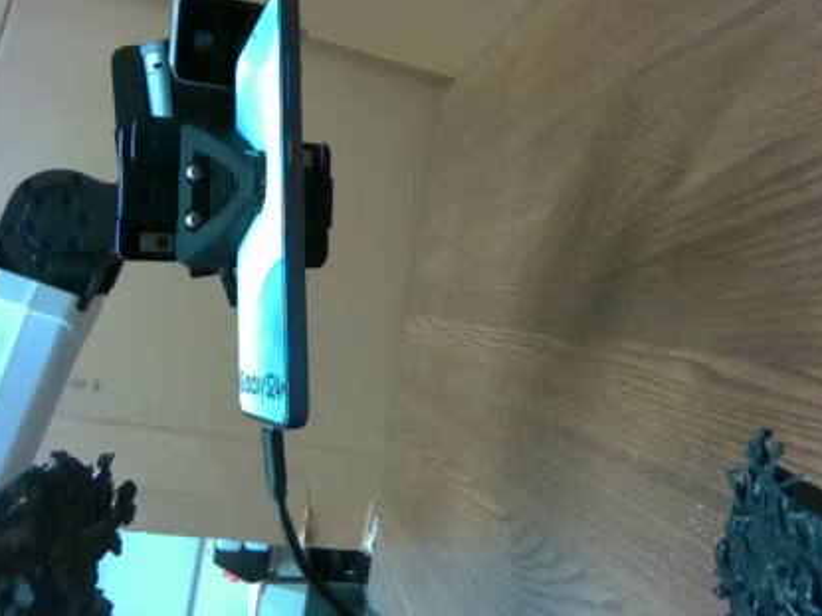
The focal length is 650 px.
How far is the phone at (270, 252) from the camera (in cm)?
23.3
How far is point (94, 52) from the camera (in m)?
0.892
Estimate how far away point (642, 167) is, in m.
0.470
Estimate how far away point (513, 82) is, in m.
0.760
